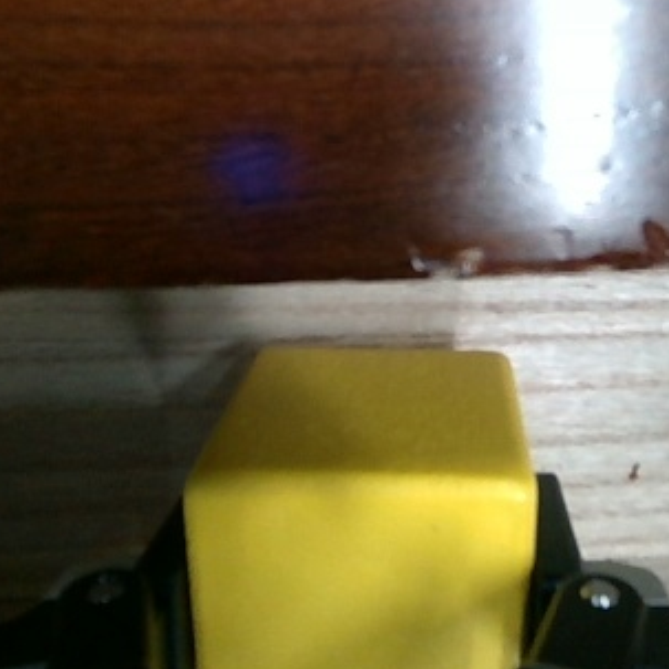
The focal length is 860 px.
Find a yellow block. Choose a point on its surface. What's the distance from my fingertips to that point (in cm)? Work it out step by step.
Where the fingertips would meet: at (382, 519), depth ≈ 16.4 cm
Yellow block: at (360, 497), depth ≈ 11.7 cm
Ahead = object depth - fingertip depth = 11.7 - 16.4 = -4.7 cm
Right of the fingertips ≈ 0.0 cm
Down from the fingertips ≈ -2.0 cm
Total distance = √(ahead² + right² + down²) = √((-4.7)² + 0.0² + (-2.0)²) = 5.1 cm
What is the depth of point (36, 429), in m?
0.175
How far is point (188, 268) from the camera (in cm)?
8.9
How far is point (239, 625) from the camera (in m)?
0.122
